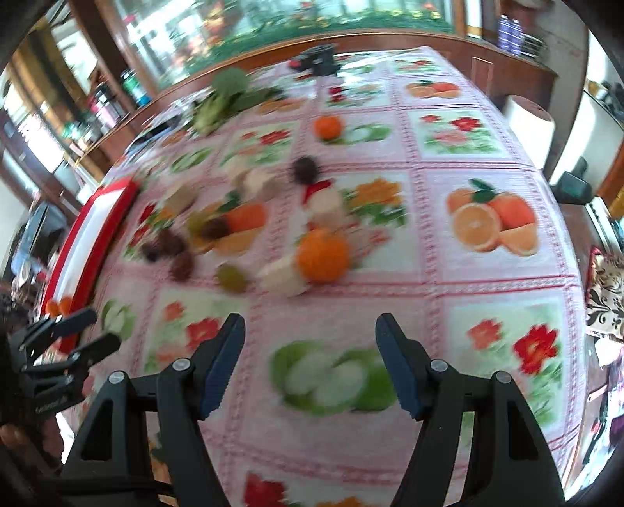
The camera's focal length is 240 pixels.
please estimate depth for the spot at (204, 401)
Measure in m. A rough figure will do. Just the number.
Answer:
0.06
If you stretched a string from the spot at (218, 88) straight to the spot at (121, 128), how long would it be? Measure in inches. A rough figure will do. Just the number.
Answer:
53
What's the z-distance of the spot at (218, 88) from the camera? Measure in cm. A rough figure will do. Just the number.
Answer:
35
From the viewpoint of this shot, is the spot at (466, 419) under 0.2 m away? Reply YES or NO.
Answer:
YES
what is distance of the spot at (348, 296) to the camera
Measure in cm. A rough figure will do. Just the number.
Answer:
16
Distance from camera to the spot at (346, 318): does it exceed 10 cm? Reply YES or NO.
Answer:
YES
